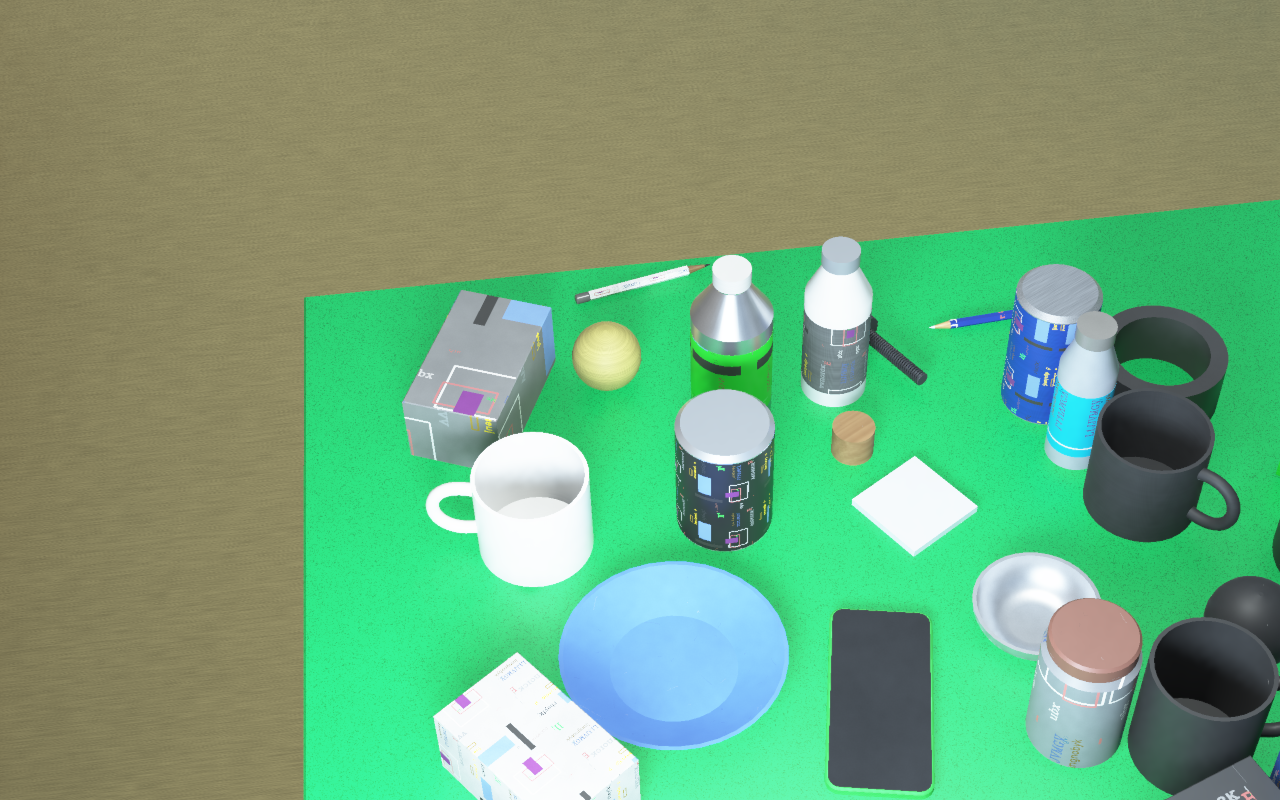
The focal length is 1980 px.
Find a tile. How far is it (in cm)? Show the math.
Pixel: (914, 506)
Endpoints: (882, 478), (947, 532)
Size in pixels = sqrt((947 - 882)**2 + (532 - 478)**2) = 85 px
Actual size ~ 6.9 cm
Depth = focal length * actual size / size in pixels = 1980 * 6.9 / 85 = 160.7 cm
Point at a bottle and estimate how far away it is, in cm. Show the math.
Pixel: (732, 333)
Endpoints: (690, 330), (772, 333)
Size in pixels = sqrt((772 - 690)**2 + (333 - 330)**2) = 82 px
Actual size ~ 6.3 cm
Depth = focal length * actual size / size in pixels = 1980 * 6.3 / 82 = 152.1 cm
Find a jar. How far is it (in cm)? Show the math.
Pixel: (1084, 682)
Endpoints: (1035, 670), (1132, 695)
Size in pixels = sqrt((1132 - 1035)**2 + (695 - 670)**2) = 100 px
Actual size ~ 6.5 cm
Depth = focal length * actual size / size in pixels = 1980 * 6.5 / 100 = 128.7 cm
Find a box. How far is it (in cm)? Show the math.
Pixel: (479, 377)
Endpoints: (441, 460), (516, 301)
Size in pixels = sqrt((516 - 441)**2 + (460 - 301)**2) = 176 px
Actual size ~ 14.5 cm
Depth = focal length * actual size / size in pixels = 1980 * 14.5 / 176 = 163.1 cm
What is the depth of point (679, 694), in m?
1.416
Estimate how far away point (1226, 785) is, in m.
1.265
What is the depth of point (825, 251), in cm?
151.5
